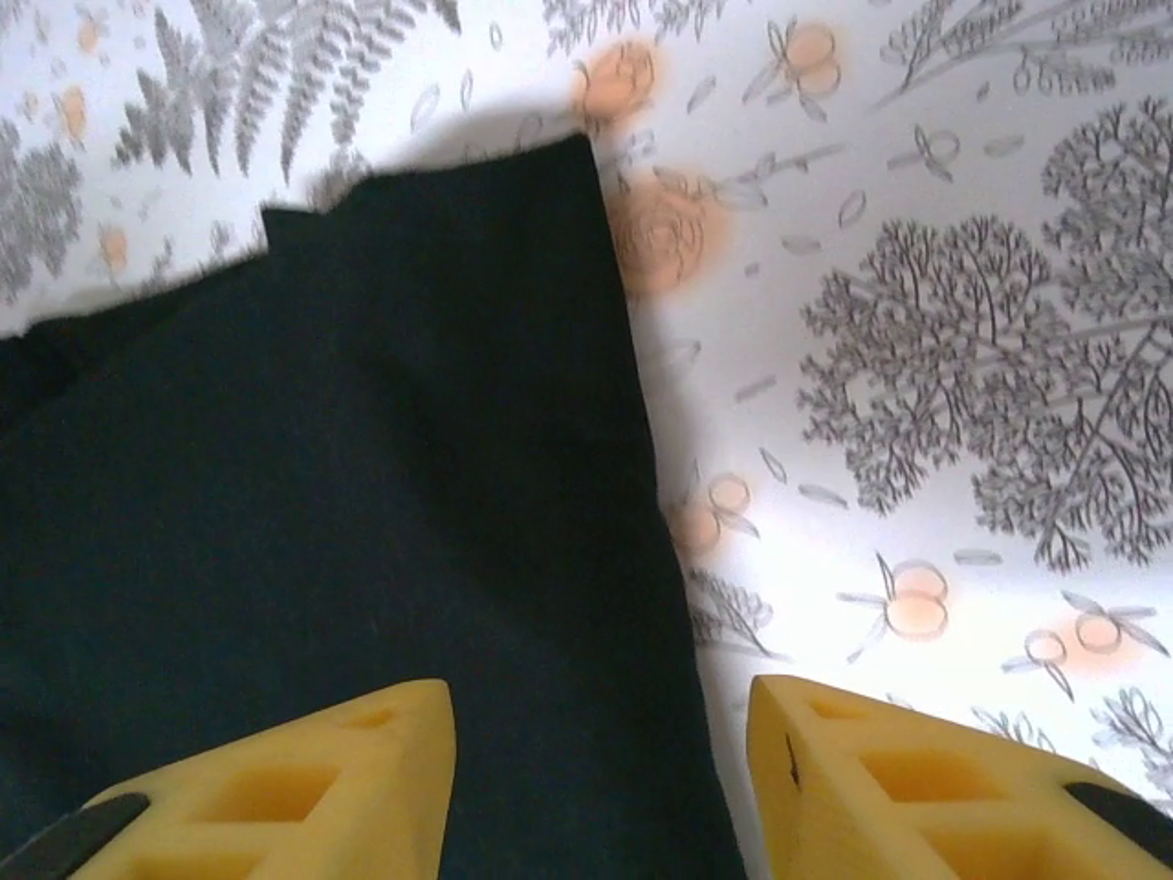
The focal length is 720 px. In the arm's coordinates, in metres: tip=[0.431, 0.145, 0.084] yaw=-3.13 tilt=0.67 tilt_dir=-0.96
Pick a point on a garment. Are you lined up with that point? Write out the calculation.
Garment: at (356, 475)
Where the gripper would land if lowered vertically: (724, 630)
Error right in the image ≈ -0.083 m
Error up in the image ≈ 0.035 m
Image right, in the arm's axes = (cos(yaw), sin(yaw)) = (cos(-3.13), sin(-3.13)) = (-1.000, -0.012)
Image up, in the arm's axes = (-sin(yaw), cos(yaw)) = (0.012, -1.000)
Move = error right × image right + error up × image up = -0.083 × (-1.000, -0.012) + 0.035 × (0.012, -1.000) = (0.083, -0.034) m
New position = tip + move = (0.431, 0.145) + (0.083, -0.034) = (0.514, 0.111) m
Length of the move = √(0.083² + (-0.034)²) = 0.090 m
Lined up (within 0.02 m)? 0.090 ≥ 0.02, so no
